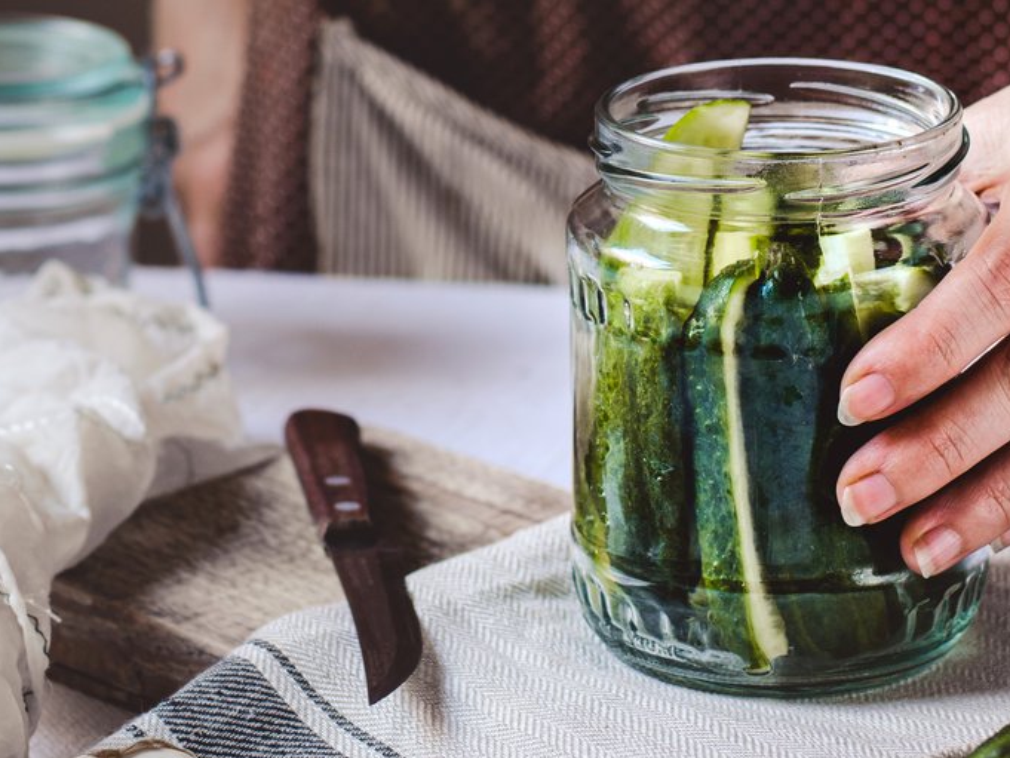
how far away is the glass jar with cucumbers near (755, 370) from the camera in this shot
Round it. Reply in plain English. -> 0.52 meters or so.
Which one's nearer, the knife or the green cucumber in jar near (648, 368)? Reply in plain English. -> It's the green cucumber in jar.
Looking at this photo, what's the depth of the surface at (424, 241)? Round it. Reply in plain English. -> Around 1.01 meters.
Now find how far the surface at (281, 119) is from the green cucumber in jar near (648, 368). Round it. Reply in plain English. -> roughly 0.48 meters
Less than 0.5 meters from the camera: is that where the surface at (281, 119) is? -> no
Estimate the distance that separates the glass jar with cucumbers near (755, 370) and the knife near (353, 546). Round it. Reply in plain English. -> About 0.14 meters, straight-line.
